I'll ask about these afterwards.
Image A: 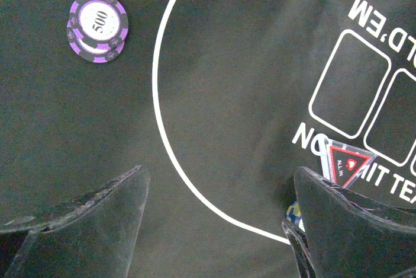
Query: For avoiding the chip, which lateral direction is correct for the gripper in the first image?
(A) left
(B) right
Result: B
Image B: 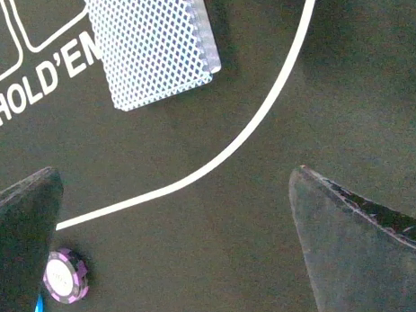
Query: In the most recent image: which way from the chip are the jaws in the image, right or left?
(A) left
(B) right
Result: B
